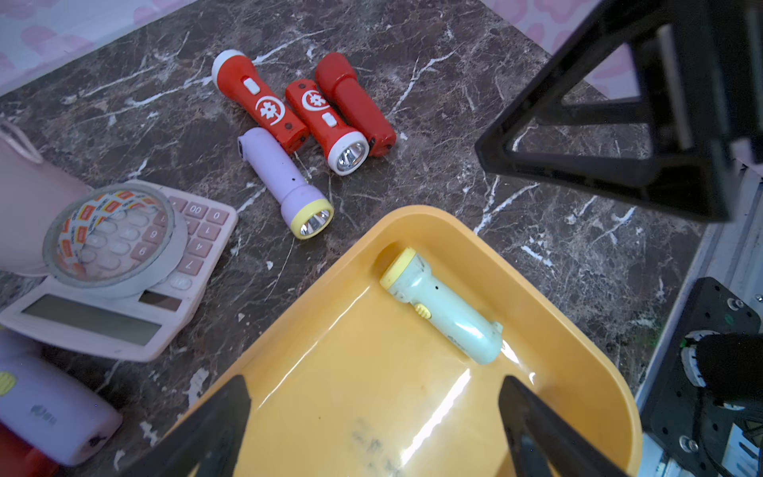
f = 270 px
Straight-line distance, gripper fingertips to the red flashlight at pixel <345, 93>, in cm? 29.7
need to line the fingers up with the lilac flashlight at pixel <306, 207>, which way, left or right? left
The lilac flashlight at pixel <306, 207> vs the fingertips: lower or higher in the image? higher
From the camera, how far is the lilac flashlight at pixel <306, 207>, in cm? 24.6
